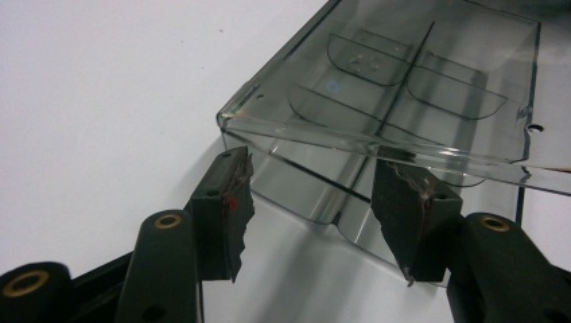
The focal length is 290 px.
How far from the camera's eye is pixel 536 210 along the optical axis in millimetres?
159

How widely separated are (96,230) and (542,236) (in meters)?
0.23

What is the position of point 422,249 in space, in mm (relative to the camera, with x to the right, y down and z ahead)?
(34, 22, 72)

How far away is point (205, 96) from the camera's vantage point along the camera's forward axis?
198mm

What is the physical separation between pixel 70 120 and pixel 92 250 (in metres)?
0.09

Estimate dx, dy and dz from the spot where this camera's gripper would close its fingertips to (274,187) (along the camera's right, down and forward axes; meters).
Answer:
(-0.016, 0.007, 0.046)

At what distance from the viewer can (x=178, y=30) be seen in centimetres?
24.0

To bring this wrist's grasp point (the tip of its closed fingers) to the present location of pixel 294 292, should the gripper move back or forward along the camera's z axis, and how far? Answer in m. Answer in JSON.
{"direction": "forward", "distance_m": 0.018}

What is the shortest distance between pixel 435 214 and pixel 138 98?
192 mm

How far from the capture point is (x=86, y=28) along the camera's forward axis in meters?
0.24

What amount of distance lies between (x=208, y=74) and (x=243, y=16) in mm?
79

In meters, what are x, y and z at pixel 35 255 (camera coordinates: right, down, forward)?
(-0.118, 0.044, 0.137)

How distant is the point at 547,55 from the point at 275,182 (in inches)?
10.00

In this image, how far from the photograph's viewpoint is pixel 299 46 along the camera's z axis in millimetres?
163

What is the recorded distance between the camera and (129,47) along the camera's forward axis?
0.738ft

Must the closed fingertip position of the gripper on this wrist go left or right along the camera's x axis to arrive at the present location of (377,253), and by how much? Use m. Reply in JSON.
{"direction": "right", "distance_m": 0.035}

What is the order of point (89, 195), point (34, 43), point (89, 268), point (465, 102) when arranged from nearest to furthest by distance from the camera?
point (89, 268) → point (89, 195) → point (465, 102) → point (34, 43)

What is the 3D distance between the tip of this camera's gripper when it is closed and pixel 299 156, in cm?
5.9

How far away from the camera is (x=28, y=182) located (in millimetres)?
158

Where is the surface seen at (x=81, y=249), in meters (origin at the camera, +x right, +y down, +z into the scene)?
(-0.098, 0.042, 0.139)

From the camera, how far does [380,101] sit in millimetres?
199

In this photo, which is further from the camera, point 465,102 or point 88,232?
point 465,102

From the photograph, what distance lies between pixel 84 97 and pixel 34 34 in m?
0.09

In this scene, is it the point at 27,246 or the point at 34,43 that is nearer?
the point at 27,246

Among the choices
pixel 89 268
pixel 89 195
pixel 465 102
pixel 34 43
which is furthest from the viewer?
pixel 34 43

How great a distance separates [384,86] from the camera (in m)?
0.21

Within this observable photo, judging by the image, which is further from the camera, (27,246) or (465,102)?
(465,102)
